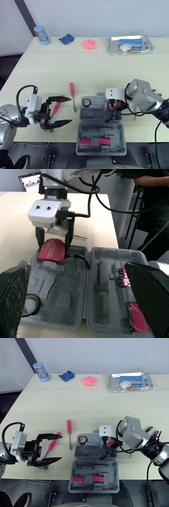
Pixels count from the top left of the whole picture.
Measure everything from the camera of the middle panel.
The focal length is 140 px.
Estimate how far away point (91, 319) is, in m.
0.20
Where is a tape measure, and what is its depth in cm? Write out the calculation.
Position in the image: (51, 249)
Endpoints: (40, 248), (64, 251)
Size in the image = sqrt((64 - 40)^2 + (251 - 248)^2) = 24 px
Real size ≈ 5.5 cm
Depth = focal length * real size / size in the image = 140 * 5.5 / 24 = 32.1 cm
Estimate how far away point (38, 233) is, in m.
0.32
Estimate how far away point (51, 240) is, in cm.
33.9
